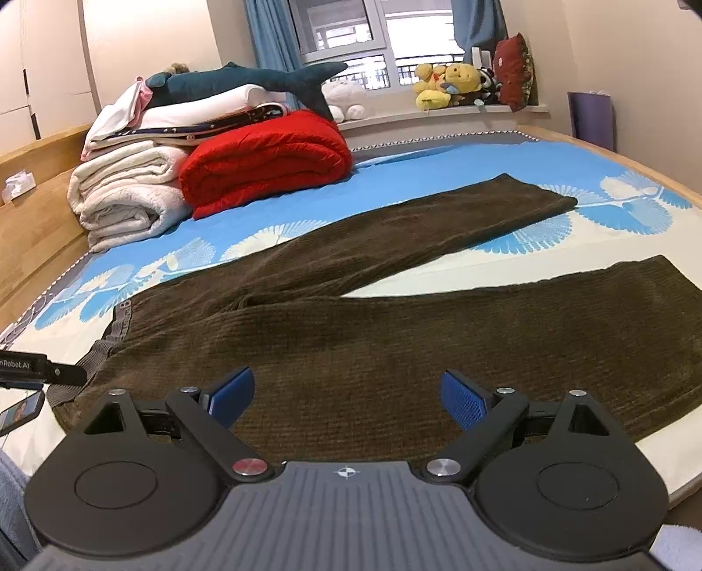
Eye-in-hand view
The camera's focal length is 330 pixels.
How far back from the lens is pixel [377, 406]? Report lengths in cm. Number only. 26.9
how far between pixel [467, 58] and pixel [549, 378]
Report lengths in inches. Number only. 78.4
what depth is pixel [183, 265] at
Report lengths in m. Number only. 0.702
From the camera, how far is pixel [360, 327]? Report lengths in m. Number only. 0.351
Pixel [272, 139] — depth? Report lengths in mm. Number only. 892
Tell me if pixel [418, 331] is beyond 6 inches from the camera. Yes
